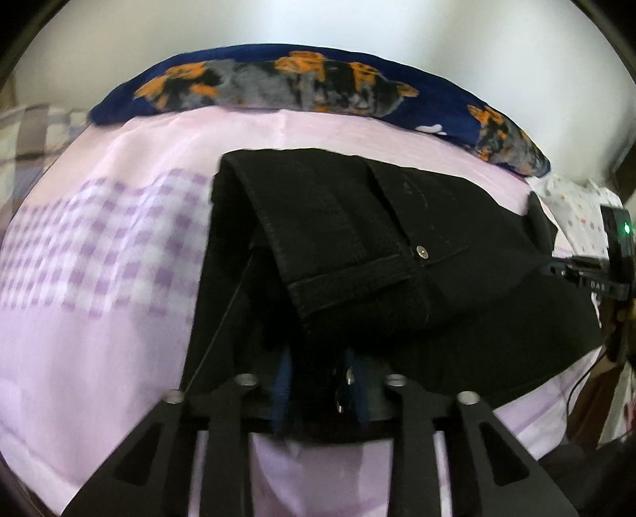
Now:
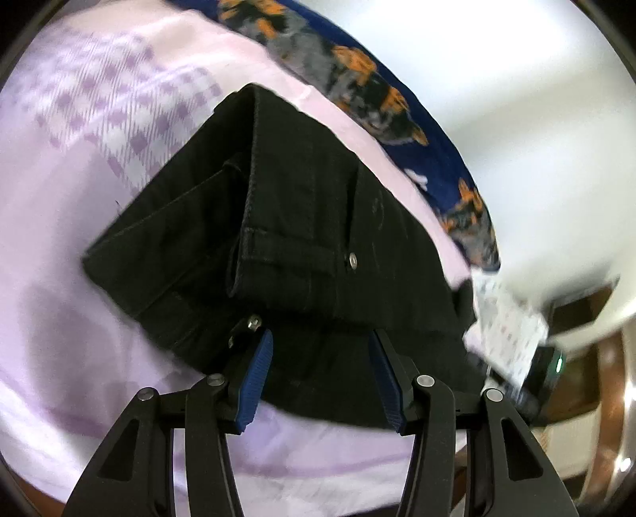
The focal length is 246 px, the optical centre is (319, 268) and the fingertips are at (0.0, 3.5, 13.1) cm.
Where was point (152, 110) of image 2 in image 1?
[157, 242]
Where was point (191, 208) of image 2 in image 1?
[245, 312]
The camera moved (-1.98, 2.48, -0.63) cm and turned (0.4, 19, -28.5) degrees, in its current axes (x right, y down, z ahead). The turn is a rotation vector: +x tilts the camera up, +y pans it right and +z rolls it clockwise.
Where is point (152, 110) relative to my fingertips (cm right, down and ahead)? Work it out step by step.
Same point in image 1: (157, 242)
Lens distortion: too large to triangulate
Depth by eye ~ 11.4 cm
Right of the camera ~ -11.7 cm
Down from the camera ~ -11.0 cm
Offset = (right, down, depth) - fingertips = (-11.7, -11.0, 11.4) - (0.0, 3.5, 13.1) = (-11.7, -14.5, -1.7) cm
Is that point where the fingertips would close? no
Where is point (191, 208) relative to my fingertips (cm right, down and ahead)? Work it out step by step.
Same point in image 1: (245, 312)
Lens distortion: too large to triangulate
Depth by eye ~ 11.8 cm
Right of the camera ~ -7.0 cm
Down from the camera ~ -3.3 cm
Offset = (right, down, depth) - fingertips = (-7.0, -3.3, 11.8) - (0.0, 3.5, 13.1) = (-7.0, -6.8, -1.3) cm
Is that point where the fingertips would close? no
